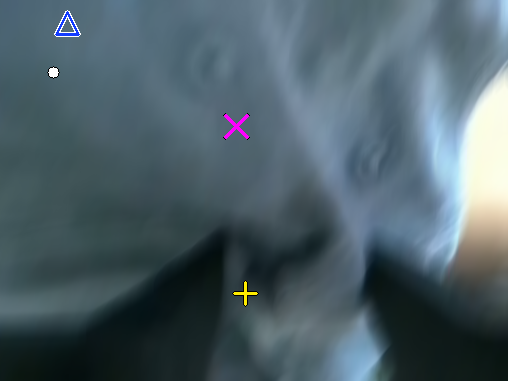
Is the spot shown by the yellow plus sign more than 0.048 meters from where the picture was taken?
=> yes
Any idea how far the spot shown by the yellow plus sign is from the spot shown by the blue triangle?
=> 0.086 meters
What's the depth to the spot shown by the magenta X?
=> 0.089 meters
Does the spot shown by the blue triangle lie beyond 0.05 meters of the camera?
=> yes
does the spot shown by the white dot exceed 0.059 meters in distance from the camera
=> yes
